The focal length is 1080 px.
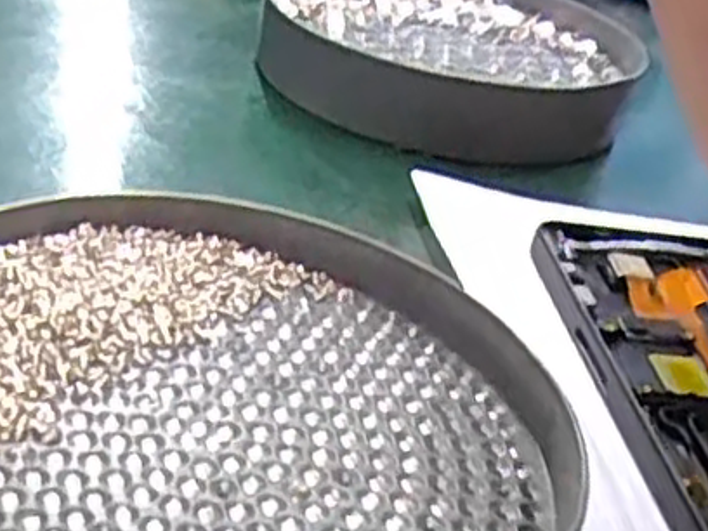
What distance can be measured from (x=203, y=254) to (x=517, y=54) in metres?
0.175

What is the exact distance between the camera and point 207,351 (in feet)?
0.608

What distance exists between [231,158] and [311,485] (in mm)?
133

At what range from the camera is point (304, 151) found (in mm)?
289

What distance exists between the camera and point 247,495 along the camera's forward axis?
0.511ft

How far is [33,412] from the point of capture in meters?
0.161

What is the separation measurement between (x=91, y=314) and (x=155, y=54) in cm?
16.3

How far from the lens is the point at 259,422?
172 millimetres

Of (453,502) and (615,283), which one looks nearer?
(453,502)

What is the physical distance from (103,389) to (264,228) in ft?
0.183

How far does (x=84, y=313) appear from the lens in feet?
0.593

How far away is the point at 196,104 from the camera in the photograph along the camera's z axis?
0.304 meters

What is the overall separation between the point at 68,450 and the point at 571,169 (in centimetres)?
19.4

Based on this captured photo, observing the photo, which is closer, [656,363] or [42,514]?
[42,514]

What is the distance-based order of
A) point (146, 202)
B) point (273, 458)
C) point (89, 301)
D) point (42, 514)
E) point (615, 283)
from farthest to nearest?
point (615, 283) → point (146, 202) → point (89, 301) → point (273, 458) → point (42, 514)

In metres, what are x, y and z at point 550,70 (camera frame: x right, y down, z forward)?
(0.058, -0.058, 0.348)

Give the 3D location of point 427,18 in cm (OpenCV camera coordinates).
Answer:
(2.2, -7.9, 36.6)

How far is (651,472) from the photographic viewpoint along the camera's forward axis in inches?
7.54

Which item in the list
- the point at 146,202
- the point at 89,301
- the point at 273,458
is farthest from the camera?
the point at 146,202

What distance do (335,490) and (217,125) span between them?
0.501 feet

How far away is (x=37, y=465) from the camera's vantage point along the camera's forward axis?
0.151 m

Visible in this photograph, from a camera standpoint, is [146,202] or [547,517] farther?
[146,202]

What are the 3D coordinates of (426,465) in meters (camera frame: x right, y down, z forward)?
(0.011, 0.032, 0.172)
